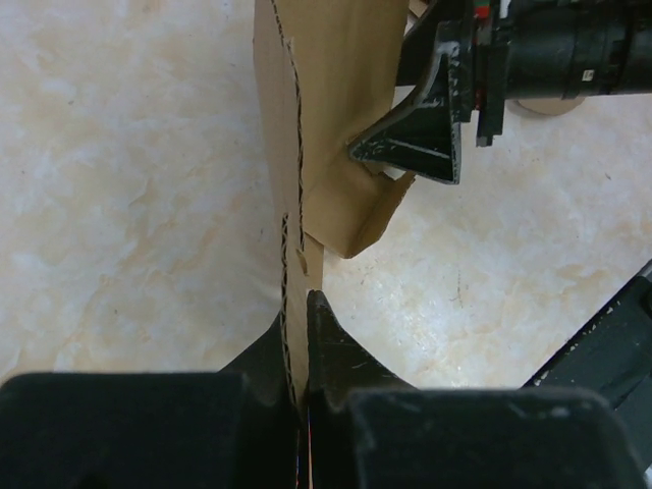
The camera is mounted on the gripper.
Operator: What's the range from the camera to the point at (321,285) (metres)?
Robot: Maybe 0.350 metres.
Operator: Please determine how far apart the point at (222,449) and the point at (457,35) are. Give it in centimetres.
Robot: The distance is about 23.1 centimetres.
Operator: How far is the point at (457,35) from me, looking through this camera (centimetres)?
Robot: About 21.6 centimetres from the camera.
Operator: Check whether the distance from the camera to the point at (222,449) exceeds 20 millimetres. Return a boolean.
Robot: True
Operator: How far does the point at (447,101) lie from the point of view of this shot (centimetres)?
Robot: Roughly 24.7 centimetres from the viewpoint.
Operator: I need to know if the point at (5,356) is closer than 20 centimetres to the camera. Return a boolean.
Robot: False
